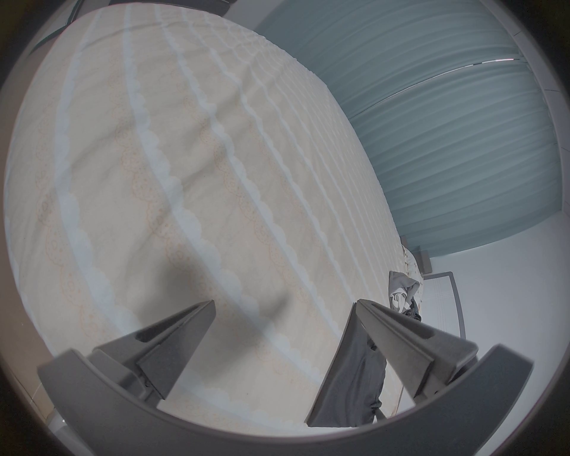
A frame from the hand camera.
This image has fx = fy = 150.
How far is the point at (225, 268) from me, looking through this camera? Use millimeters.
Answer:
119
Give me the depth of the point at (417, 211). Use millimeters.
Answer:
1212
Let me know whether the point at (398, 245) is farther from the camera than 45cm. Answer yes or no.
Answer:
Yes
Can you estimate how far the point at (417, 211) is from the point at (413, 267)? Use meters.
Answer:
0.603
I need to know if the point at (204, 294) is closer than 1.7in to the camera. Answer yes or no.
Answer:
No
